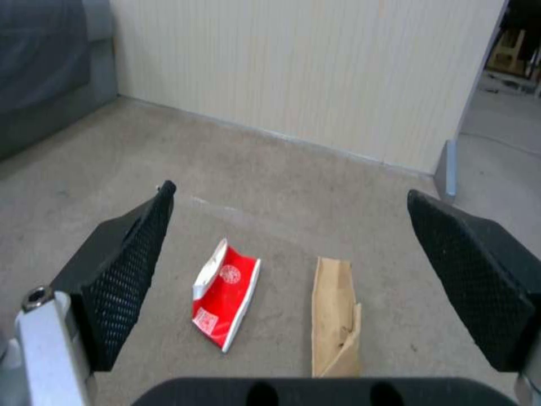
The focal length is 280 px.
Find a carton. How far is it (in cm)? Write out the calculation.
Pixel: (225, 293)
Edge pixels: (203, 333), (240, 254)
Size in pixels = sqrt((240 - 203)^2 + (333 - 254)^2) = 87 px
Actual size ≈ 15.0 cm
Depth = focal length * actual size / size in pixels = 280 * 15.0 / 87 = 48.3 cm
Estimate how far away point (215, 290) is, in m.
0.495
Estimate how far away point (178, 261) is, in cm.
55.7
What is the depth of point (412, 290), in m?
0.588
